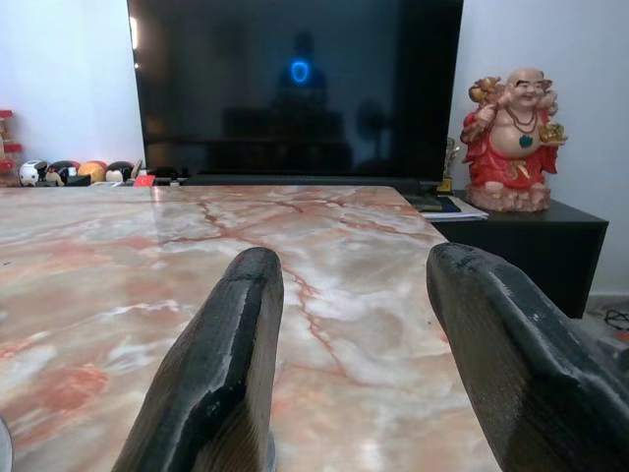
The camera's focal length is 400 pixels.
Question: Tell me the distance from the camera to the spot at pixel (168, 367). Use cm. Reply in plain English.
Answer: The camera sees the spot at pixel (168, 367) at a depth of 6.1 cm.

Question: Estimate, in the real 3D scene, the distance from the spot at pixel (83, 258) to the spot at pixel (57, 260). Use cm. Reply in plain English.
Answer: The 3D distance between the spot at pixel (83, 258) and the spot at pixel (57, 260) comes to 2.7 cm.

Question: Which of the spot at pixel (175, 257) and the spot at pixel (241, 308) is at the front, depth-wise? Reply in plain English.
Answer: Looking at the spot at pixel (175, 257) and the spot at pixel (241, 308), the camera sits closer to the spot at pixel (241, 308).

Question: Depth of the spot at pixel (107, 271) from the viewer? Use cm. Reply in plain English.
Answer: The distance from the camera to the spot at pixel (107, 271) comes out to 41.7 cm.

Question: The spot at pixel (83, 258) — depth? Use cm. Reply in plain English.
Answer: The camera sees the spot at pixel (83, 258) at a depth of 45.3 cm.

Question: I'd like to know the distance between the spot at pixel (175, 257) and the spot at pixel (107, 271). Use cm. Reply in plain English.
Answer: The spot at pixel (175, 257) and the spot at pixel (107, 271) are 7.1 cm apart.

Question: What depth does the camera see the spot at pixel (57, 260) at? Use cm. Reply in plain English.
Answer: The distance from the camera to the spot at pixel (57, 260) comes out to 44.8 cm.

